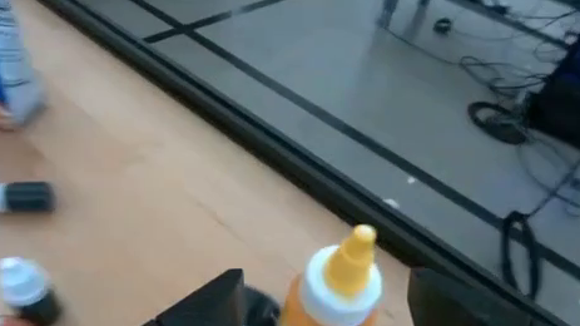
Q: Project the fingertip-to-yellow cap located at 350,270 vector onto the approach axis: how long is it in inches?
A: 0.8 inches
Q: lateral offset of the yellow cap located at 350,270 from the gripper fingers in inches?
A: 0.4 inches right
